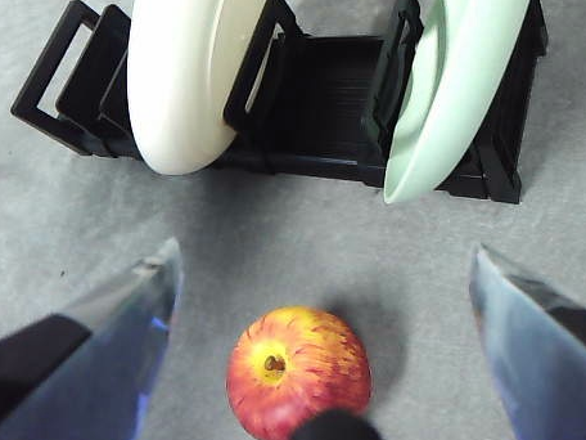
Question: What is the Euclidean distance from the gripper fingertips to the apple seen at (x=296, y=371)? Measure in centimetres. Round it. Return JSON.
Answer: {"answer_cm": 17}

